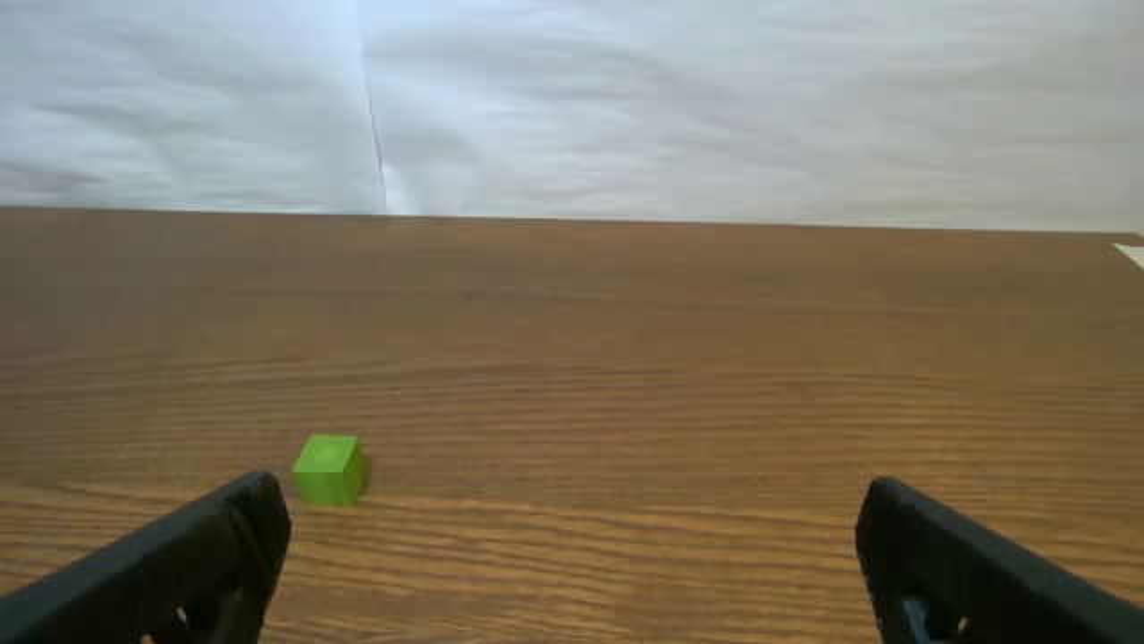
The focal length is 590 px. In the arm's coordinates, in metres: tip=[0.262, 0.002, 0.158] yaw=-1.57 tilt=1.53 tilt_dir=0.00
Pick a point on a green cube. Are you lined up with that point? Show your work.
Green cube: pixel (331, 466)
Where the gripper would land if it went straight down: below the picture
Error right in the picture: about -0.124 m
Error up in the picture: about 0.148 m
Picture right, in the arm's axes = (cos(yaw), sin(yaw)) = (cos(-1.57), sin(-1.57)) = (0.001, -1.000)
Picture up, in the arm's axes = (-sin(yaw), cos(yaw)) = (1.000, 0.001)
Move = error right * picture right + error up * picture up = -0.124 * (0.001, -1.000) + 0.148 * (1.000, 0.001) = (0.148, 0.124) m
New position = tip + move = (0.262, 0.002) + (0.148, 0.124) = (0.410, 0.126) m
Distance to move = sqrt(0.148^2 + 0.124^2) = 0.193 m
Lined up (within 0.02 m)? 0.193 >= 0.02, so no
